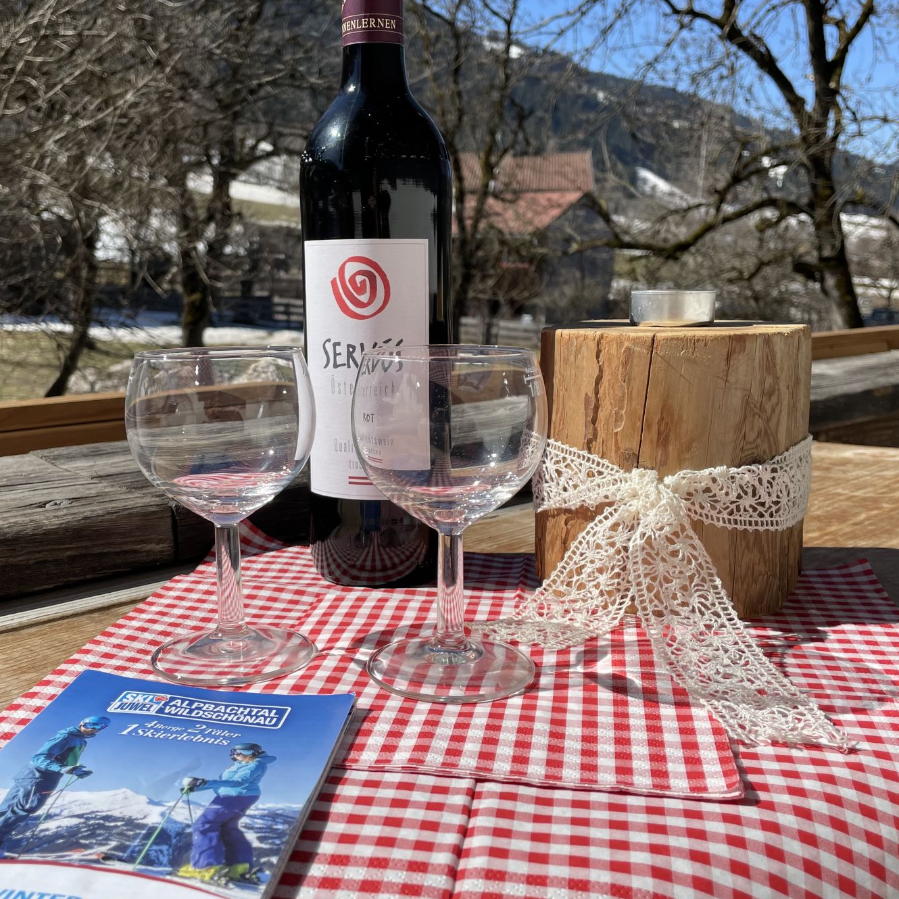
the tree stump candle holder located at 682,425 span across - 13.5 centimetres
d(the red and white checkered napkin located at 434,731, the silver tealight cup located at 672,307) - 23.6 centimetres
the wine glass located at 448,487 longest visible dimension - 13.7 centimetres
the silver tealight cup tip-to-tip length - 3.8 centimetres
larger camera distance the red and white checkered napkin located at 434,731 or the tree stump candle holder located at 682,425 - the tree stump candle holder
